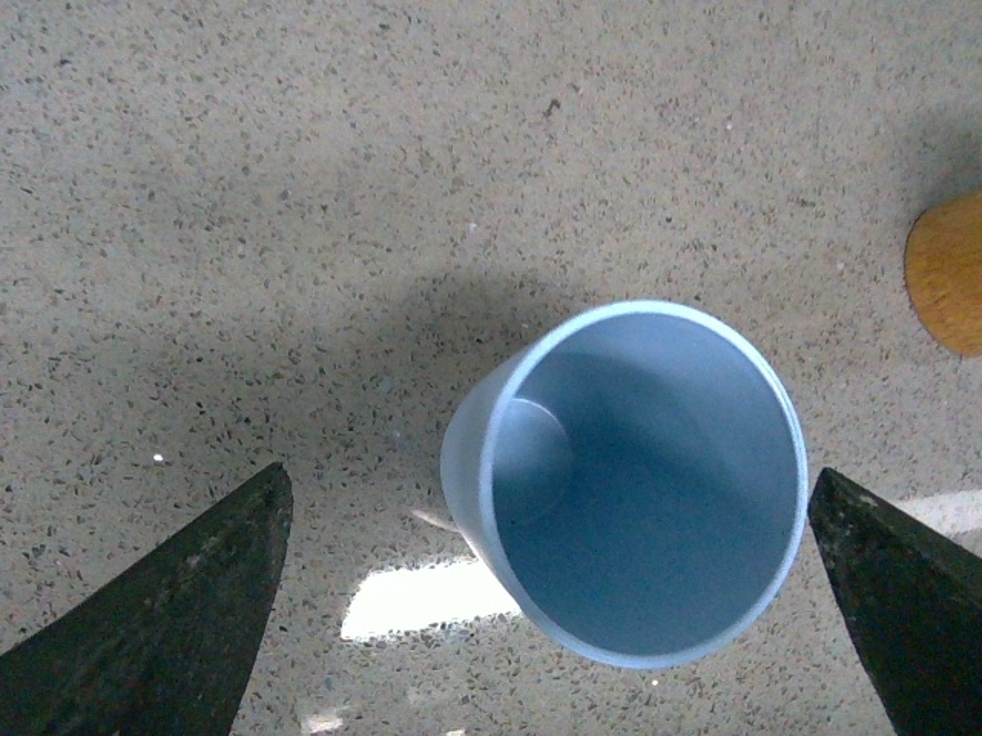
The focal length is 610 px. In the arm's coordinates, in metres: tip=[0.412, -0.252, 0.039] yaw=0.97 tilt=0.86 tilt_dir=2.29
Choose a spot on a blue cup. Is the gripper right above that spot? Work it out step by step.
Blue cup: pixel (625, 466)
Spot straight below the gripper: (408, 535)
Error right in the picture ≈ 0.062 m
Error up in the picture ≈ 0.022 m
Picture right, in the arm's axes = (cos(yaw), sin(yaw)) = (cos(0.97), sin(0.97)) = (0.565, 0.825)
Picture up, in the arm's axes = (-sin(yaw), cos(yaw)) = (-0.825, 0.565)
Move = error right × picture right + error up × picture up = 0.062 × (0.565, 0.825) + 0.022 × (-0.825, 0.565) = (0.017, 0.064) m
Target = tip + move = (0.412, -0.252) + (0.017, 0.064) = (0.429, -0.188) m
Length of the move = √(0.017² + 0.064²) = 0.066 m
Lined up (within 0.02 m)? 0.066 ≥ 0.02, so no
